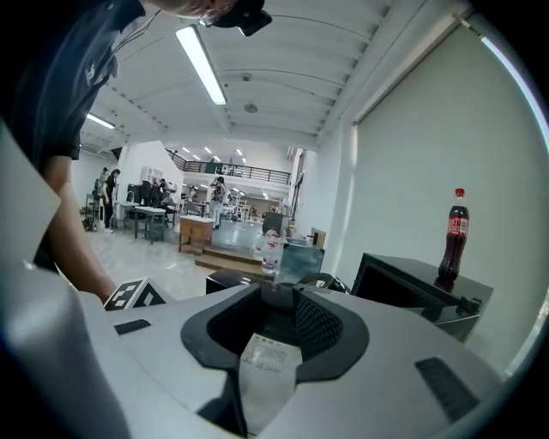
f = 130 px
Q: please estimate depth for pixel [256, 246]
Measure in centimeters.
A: About 230.4 centimeters
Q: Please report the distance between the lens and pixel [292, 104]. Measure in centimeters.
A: About 163.5 centimeters
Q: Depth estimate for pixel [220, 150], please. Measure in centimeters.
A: About 380.7 centimeters
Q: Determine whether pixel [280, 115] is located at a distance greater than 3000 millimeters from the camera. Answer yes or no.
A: No
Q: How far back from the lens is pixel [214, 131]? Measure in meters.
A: About 2.492 meters
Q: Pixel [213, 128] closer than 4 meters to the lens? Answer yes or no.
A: Yes
